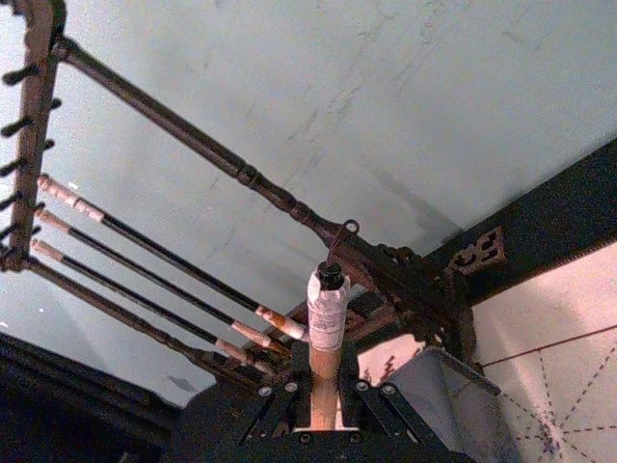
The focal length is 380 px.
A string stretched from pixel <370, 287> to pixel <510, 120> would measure 17.1 centimeters.
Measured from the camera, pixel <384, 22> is 26.3 centimeters away.
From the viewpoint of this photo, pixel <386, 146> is 33.0 centimeters away.
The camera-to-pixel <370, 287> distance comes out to 26.3 centimeters.
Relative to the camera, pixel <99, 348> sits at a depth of 82.7 centimeters.
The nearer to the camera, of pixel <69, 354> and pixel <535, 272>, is pixel <535, 272>.
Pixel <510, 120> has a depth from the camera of 29.0 centimeters.
